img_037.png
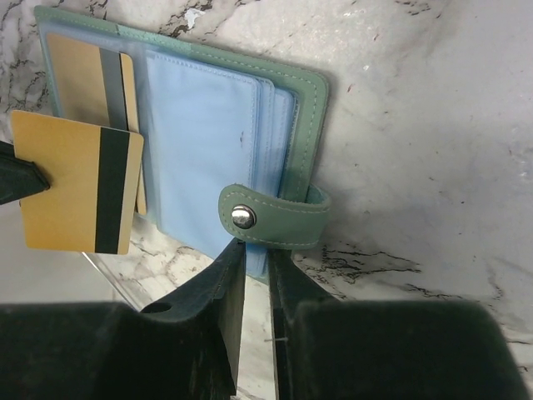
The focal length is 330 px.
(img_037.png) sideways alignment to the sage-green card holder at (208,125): 1.9 centimeters to the left
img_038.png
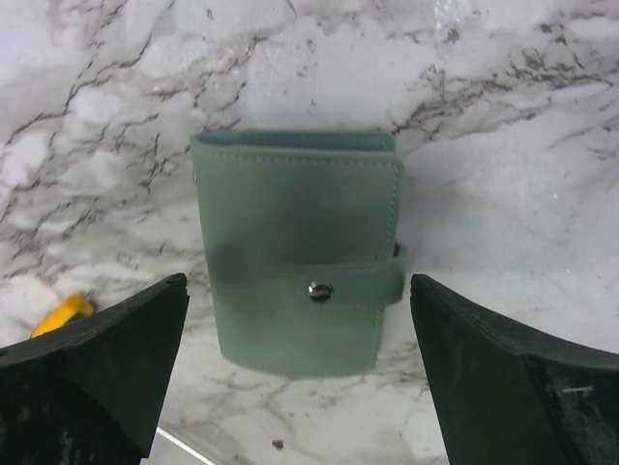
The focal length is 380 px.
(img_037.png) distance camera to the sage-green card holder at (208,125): 13.2 centimeters
